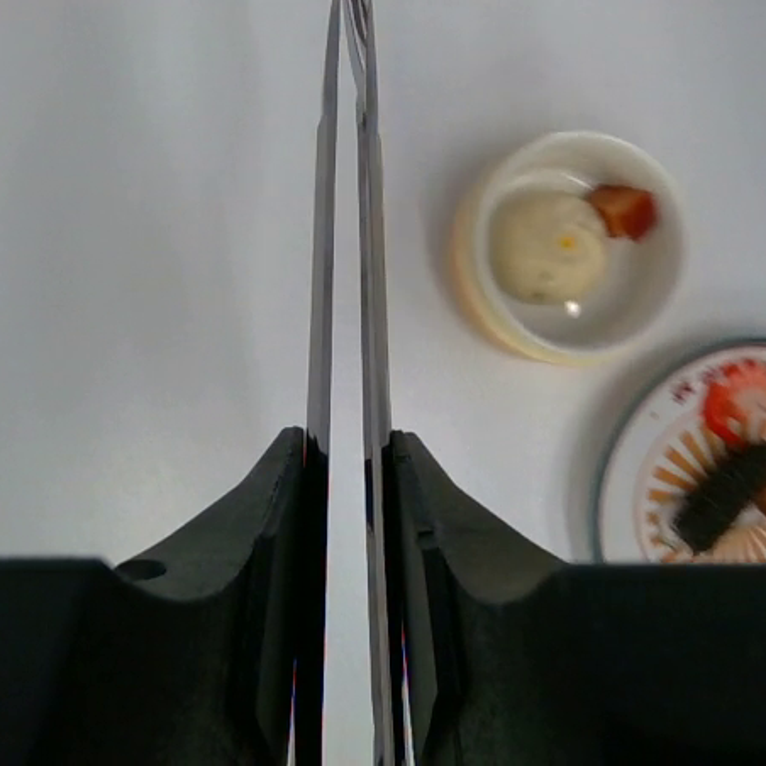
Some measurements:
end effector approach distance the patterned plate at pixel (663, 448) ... 0.13 m
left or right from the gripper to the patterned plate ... Right
